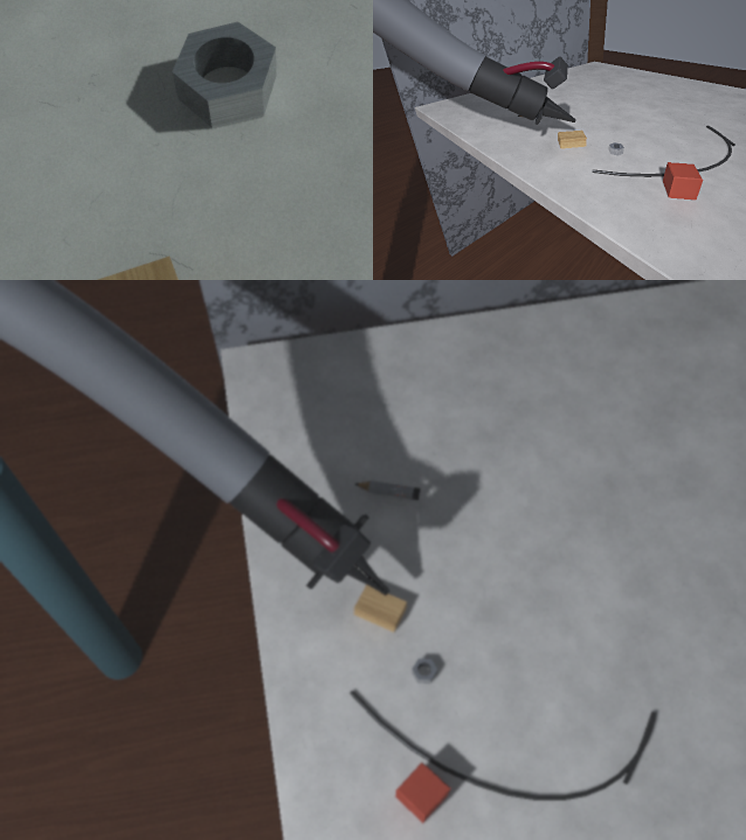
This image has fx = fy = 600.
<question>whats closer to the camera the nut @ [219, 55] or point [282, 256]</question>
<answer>point [282, 256]</answer>
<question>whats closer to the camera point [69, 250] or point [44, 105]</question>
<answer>point [69, 250]</answer>
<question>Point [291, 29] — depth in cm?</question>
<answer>approximately 19.1 centimetres</answer>
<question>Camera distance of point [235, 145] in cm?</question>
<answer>approximately 17.0 centimetres</answer>
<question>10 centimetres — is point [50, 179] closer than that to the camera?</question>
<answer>no</answer>
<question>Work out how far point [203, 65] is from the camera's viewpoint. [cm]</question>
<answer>approximately 18.1 centimetres</answer>
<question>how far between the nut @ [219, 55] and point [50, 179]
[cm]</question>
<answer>approximately 6.2 centimetres</answer>
